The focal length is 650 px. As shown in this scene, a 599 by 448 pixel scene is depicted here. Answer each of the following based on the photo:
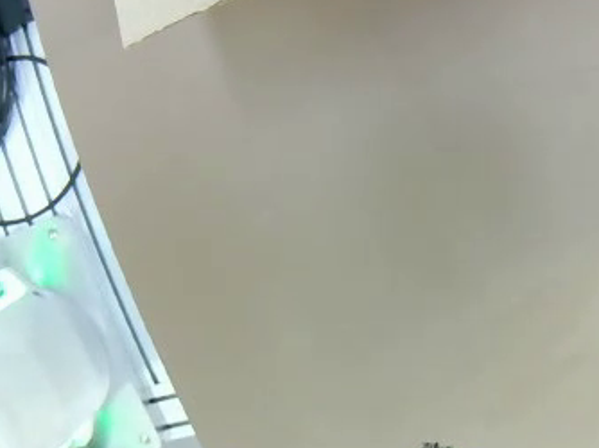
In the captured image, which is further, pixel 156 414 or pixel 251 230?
pixel 156 414

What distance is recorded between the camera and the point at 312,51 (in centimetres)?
35.1

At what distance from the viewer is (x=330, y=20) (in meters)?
0.345

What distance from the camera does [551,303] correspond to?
36.2 cm

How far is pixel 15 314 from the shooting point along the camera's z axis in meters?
0.529

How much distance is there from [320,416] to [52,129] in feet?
1.130

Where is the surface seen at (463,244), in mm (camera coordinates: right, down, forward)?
(94, 11, 363)

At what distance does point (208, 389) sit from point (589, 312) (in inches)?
9.74

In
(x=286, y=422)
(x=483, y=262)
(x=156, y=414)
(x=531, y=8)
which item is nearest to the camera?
(x=531, y=8)

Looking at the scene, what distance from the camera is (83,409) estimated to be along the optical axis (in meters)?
0.551

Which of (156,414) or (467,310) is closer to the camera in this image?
(467,310)

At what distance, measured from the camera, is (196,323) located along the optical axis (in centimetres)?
40.4

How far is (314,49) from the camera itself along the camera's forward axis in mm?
350

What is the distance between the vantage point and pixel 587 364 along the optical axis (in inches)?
14.46

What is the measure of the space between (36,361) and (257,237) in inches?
9.82

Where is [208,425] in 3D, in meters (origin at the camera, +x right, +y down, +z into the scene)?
(-0.064, 0.134, 0.420)

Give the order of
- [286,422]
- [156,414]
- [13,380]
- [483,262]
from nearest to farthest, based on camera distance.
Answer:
[483,262], [286,422], [13,380], [156,414]

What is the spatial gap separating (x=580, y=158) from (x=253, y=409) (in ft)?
0.844

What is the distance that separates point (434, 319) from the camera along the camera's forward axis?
1.237 ft

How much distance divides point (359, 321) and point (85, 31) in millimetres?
243

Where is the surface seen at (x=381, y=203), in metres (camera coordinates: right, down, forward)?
(0.046, -0.012, 0.366)

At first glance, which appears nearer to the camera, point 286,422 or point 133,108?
point 133,108

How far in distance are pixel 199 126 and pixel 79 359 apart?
0.282 meters
